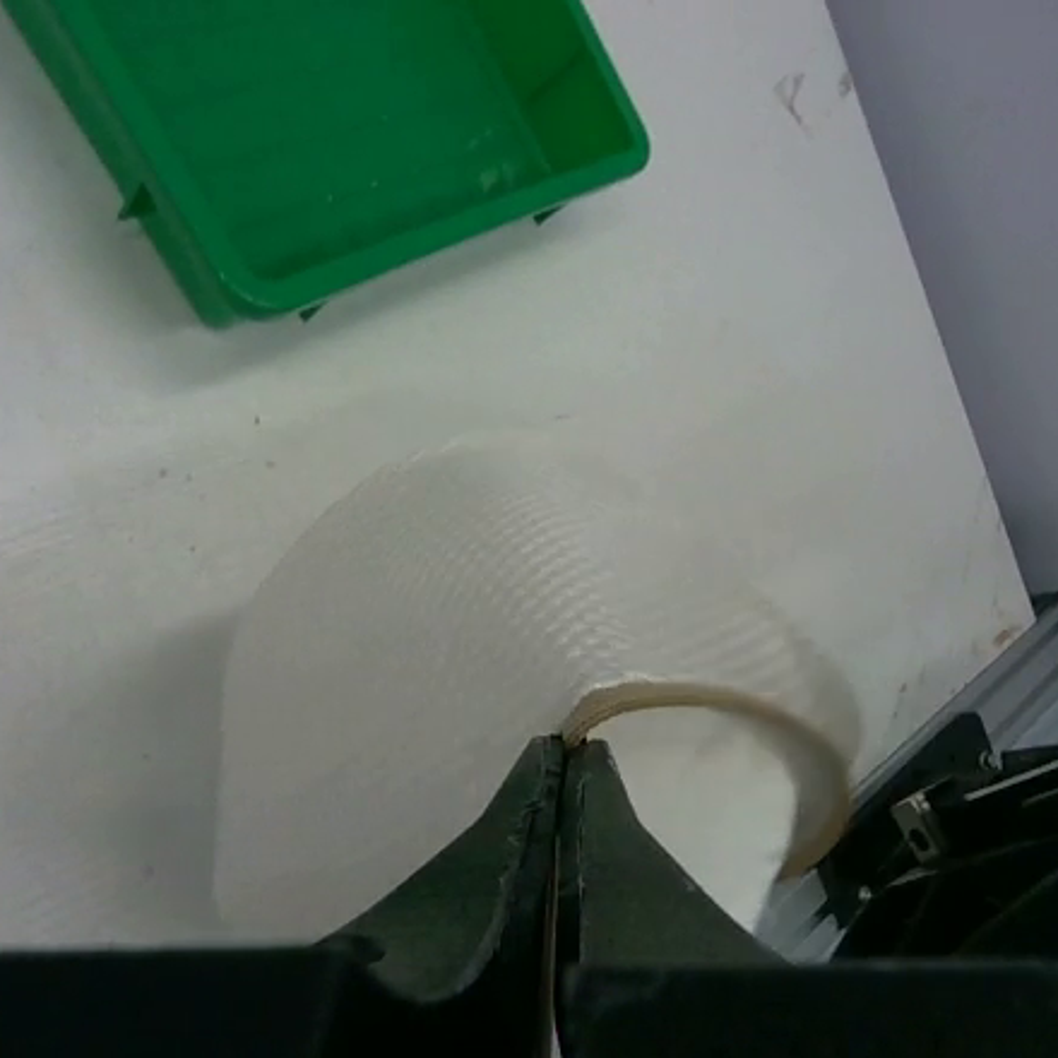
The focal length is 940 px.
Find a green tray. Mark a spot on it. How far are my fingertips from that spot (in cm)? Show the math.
Where the fingertips would meet: pixel (581, 739), depth ≈ 14.8 cm
Green tray: pixel (299, 145), depth ≈ 41.3 cm
Ahead = object depth − fingertip depth = 41.3 − 14.8 = 26.5 cm
Right of the fingertips ≈ -14.1 cm
Down from the fingertips ≈ -22.0 cm
Distance = √(ahead² + right² + down²) = √(26.5² + (-14.1)² + (-22.0)²) = 37.2 cm
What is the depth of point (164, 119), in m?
0.376
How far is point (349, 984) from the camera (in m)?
0.034
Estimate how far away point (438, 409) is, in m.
0.441
